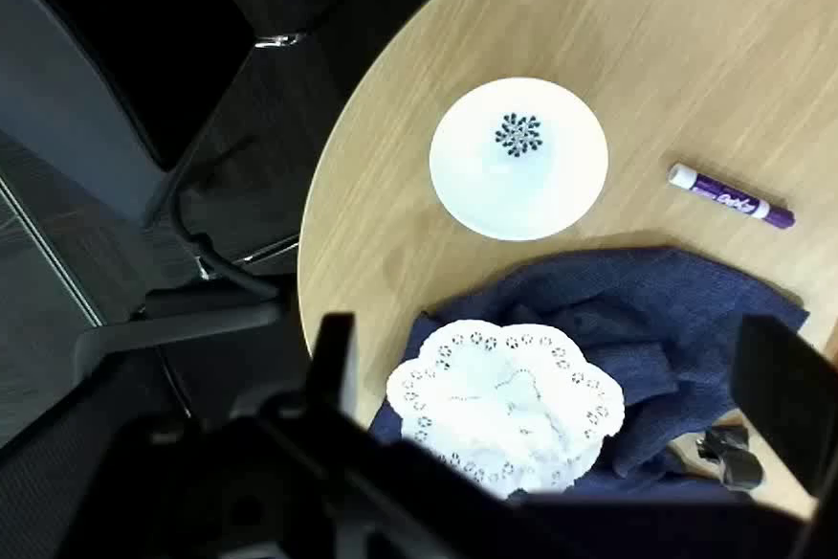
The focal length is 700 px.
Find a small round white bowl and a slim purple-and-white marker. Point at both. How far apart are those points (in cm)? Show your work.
Small round white bowl: pixel (519, 194), depth ≈ 64.3 cm
Slim purple-and-white marker: pixel (731, 196), depth ≈ 62.1 cm
Gap across the image ≈ 18.4 cm
Depth gap = 64.3 − 62.1 = 2.2 cm
Distance = √(gap across the image² + depth gap²) = √(18.4² + 2.2²) = 18.5 cm
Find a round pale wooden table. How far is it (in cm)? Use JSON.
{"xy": [386, 153], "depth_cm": 66.2}
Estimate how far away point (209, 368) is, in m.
1.248
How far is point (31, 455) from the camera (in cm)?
93.5
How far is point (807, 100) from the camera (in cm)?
58.4
